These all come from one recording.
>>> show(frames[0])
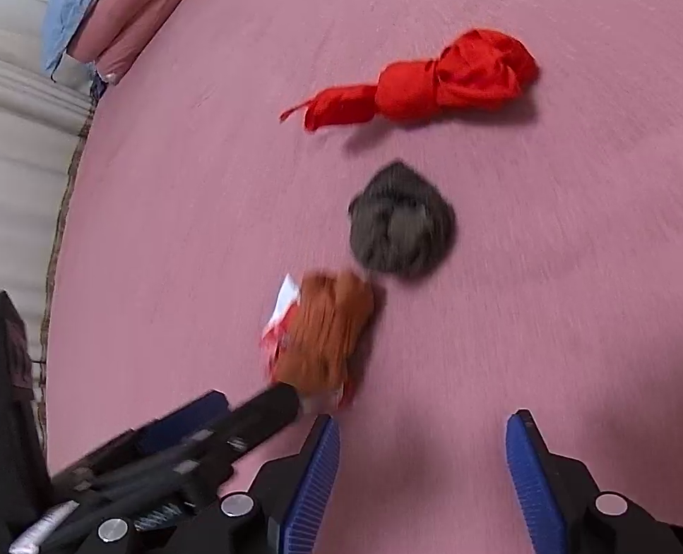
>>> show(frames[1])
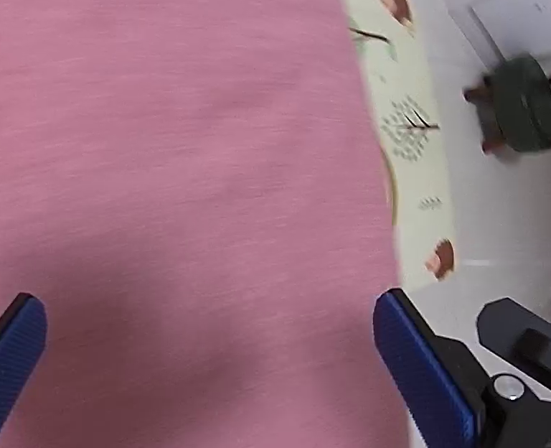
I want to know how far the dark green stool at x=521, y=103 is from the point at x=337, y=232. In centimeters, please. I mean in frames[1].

121.0 centimetres

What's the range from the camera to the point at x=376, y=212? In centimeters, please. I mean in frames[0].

23.9 centimetres

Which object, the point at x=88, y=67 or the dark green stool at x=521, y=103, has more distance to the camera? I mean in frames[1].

the dark green stool at x=521, y=103

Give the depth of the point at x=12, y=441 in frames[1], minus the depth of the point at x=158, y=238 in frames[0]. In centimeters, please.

-37.8 centimetres

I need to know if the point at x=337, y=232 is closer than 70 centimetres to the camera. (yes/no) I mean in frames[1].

yes

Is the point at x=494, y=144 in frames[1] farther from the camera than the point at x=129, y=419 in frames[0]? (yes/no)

yes

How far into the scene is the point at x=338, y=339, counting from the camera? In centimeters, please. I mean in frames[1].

29.3 centimetres

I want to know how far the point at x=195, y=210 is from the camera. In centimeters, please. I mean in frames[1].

23.9 centimetres

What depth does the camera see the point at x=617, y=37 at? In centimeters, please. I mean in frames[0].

19.3 centimetres

